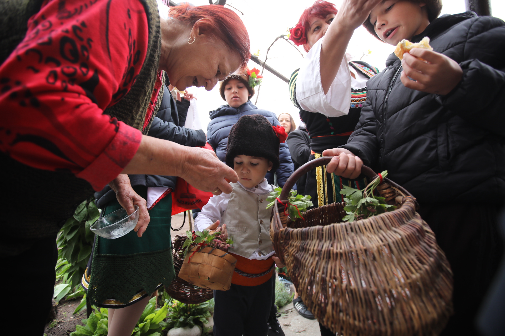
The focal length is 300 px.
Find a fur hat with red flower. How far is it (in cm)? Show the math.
Pixel: (255, 139)
Edges: (227, 141), (287, 137)
Apparent span = √((287 − 227)² + (141 − 137)²) = 60 px
True span ≈ 23.6 cm
Distance = focal length × true span ÷ apparent span = 300 × 23.6 ÷ 60 = 118.0 cm
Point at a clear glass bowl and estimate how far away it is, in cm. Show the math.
Pixel: (115, 224)
Edges: (92, 231), (138, 216)
Apparent span = √((138 − 92)² + (231 − 216)²) = 48 px
True span ≈ 13.7 cm
Distance = focal length × true span ÷ apparent span = 300 × 13.7 ÷ 48 = 85.6 cm
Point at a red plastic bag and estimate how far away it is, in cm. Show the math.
Pixel: (188, 195)
Edges: (172, 215), (213, 149)
Apparent span = √((213 − 172)² + (215 − 149)²) = 78 px
True span ≈ 29.0 cm
Distance = focal length × true span ÷ apparent span = 300 × 29.0 ÷ 78 = 111.5 cm
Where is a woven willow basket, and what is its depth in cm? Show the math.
Pixel: (182, 285)
Edges: (173, 238), (193, 304)
Apparent span = √((193 − 173)² + (304 − 238)²) = 69 px
True span ≈ 25.9 cm
Distance = focal length × true span ÷ apparent span = 300 × 25.9 ÷ 69 = 112.6 cm
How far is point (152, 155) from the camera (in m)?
0.58
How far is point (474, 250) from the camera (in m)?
0.69
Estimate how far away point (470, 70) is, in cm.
66.1
